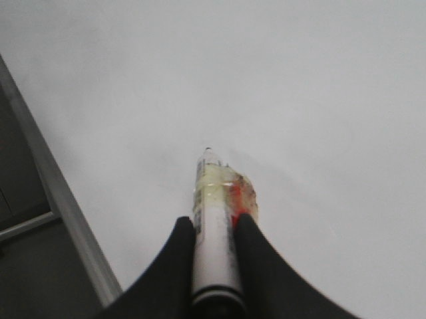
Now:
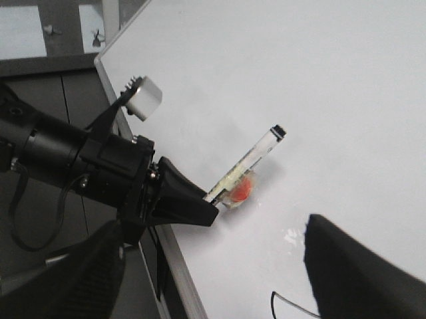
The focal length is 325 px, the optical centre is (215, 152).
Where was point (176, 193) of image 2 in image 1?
moved
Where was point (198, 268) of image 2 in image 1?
[93, 203]
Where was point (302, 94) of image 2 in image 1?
out of view
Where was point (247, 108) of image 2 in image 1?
[134, 11]
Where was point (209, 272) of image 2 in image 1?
[105, 206]
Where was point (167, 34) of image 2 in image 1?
out of view
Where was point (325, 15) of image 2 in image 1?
out of view
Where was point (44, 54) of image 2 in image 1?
out of view
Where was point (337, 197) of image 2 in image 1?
[237, 88]
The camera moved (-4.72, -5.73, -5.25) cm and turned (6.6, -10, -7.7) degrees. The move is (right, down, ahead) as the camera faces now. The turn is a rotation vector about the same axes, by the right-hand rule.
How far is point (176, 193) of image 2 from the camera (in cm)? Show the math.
In image 1: it moved, so can't triangulate
Depth by eye ≈ 29.7 cm
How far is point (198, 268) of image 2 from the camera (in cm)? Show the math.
In image 1: (93, 203)
Lens distortion: small
Corrected for the turn = (93, 203) rotated by (-6.6, 10, 7.7) degrees = (144, 226)
Disparity in x = 144 - 198 = -54 px
Pixels from centre = 144 - 215 = -71 px
Depth = (focal length * move right - pixels from centre * move ahead) / disparity = (325 * (-4.72) - (-71) * (-5.25)) / (-54) = (-1534 - 372.75) / (-54) = -1906.75 / (-54) = 35.3 cm
